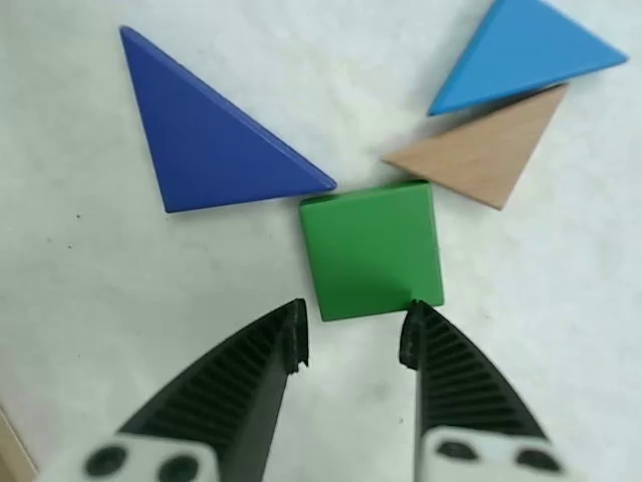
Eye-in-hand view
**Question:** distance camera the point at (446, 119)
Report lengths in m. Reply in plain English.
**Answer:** 0.119 m.

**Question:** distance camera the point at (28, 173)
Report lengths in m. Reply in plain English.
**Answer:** 0.132 m.

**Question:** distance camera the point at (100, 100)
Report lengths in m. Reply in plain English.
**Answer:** 0.124 m.

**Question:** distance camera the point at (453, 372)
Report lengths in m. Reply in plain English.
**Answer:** 0.097 m.

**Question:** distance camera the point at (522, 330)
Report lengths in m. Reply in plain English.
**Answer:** 0.135 m.

